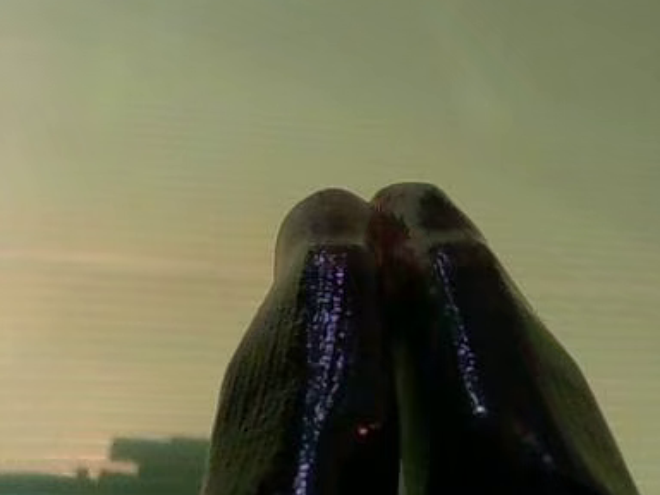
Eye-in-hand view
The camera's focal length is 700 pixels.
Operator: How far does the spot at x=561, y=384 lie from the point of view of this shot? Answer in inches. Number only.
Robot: 2.6
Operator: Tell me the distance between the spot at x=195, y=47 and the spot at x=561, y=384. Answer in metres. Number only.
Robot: 0.141
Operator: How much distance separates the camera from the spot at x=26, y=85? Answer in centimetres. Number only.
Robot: 16.0
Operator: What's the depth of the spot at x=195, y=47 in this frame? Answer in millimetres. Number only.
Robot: 177
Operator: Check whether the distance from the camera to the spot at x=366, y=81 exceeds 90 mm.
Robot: Yes.
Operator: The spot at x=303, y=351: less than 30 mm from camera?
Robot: No.
